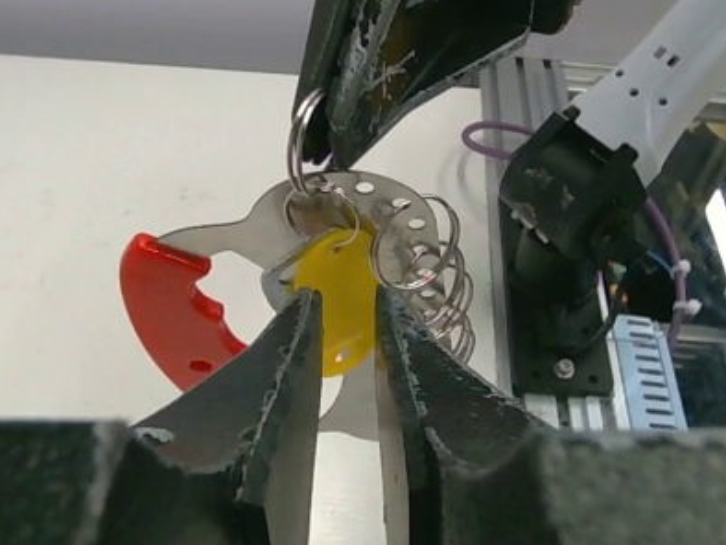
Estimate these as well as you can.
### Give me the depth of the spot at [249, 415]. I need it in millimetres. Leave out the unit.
83

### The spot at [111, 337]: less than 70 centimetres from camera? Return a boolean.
true

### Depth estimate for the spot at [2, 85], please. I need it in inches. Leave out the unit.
27.5

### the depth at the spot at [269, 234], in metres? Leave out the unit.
0.165

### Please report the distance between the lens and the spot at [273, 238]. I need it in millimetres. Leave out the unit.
166

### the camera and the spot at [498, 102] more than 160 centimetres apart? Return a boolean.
false

